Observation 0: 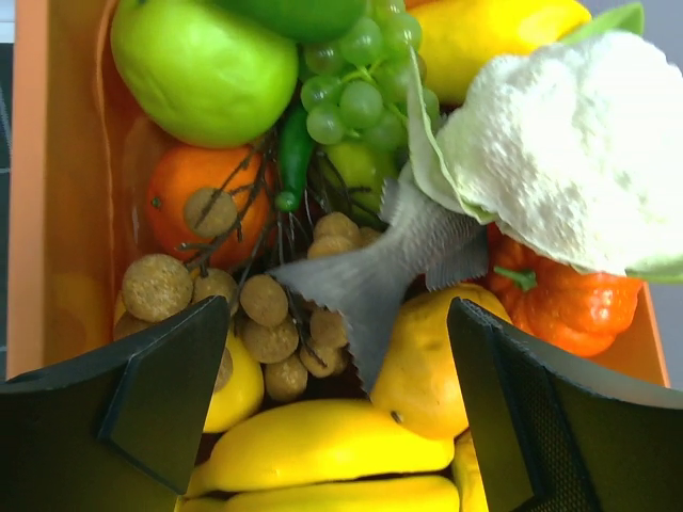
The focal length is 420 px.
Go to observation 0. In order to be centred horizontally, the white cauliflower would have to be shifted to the left.
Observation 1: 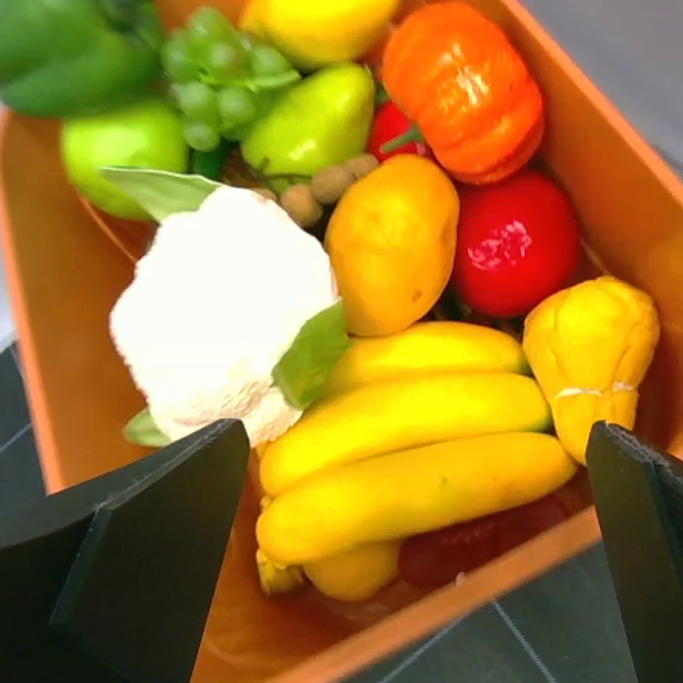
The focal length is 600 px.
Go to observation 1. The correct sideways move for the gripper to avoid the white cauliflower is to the right.
